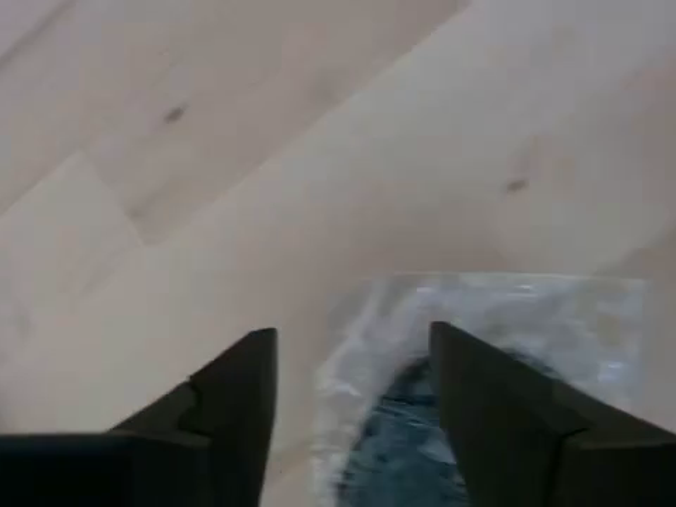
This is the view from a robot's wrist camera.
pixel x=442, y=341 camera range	0.098 meters
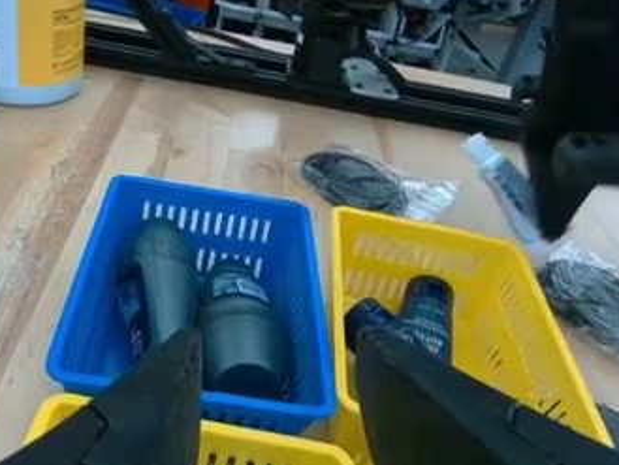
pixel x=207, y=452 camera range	0.215 meters
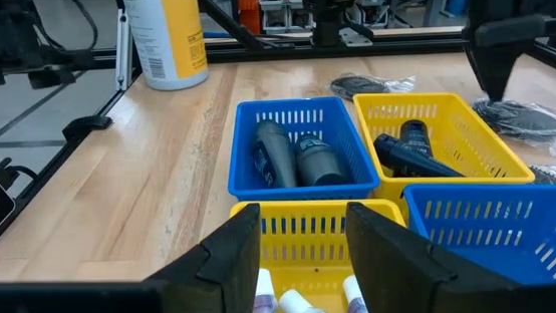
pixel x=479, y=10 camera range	0.368 meters
